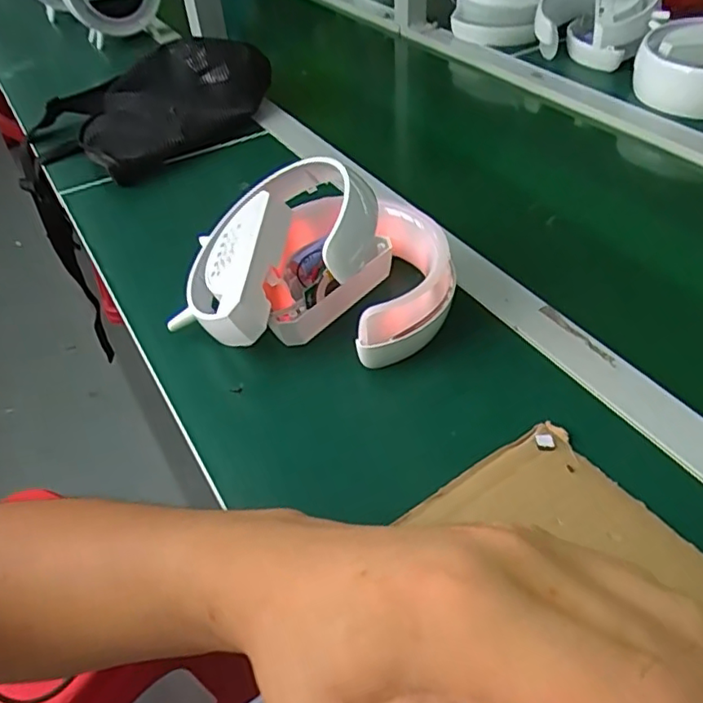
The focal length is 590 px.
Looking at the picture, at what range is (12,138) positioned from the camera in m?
2.305

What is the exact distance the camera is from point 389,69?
1038 millimetres

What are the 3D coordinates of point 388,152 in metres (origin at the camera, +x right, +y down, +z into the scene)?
(0.071, -0.383, 1.140)

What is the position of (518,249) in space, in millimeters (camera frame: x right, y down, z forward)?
(334, -204, 1191)

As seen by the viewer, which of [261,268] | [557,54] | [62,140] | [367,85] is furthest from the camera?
[367,85]

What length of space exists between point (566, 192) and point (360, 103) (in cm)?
41.1

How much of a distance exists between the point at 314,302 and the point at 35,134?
0.538 meters

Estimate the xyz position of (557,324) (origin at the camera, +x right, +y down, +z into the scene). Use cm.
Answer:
(15.7, -2.1, 45.4)

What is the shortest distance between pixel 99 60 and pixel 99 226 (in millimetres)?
564

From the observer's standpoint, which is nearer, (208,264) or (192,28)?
(208,264)

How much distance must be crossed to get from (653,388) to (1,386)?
60.86 inches

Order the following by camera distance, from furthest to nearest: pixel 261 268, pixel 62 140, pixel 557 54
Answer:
pixel 557 54, pixel 62 140, pixel 261 268

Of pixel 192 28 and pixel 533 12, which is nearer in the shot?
pixel 192 28

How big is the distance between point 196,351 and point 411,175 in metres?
0.889

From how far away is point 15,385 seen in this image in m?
1.471

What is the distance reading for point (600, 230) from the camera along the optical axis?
41.17 inches

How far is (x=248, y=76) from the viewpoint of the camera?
716 mm

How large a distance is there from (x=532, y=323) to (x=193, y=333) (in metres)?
0.257

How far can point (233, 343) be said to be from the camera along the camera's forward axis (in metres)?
0.414

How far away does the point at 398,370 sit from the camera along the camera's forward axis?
43.4 centimetres

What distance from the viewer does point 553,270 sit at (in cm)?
115.0

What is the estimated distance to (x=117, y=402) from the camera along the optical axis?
1434 millimetres

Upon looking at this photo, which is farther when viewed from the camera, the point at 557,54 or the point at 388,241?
the point at 557,54
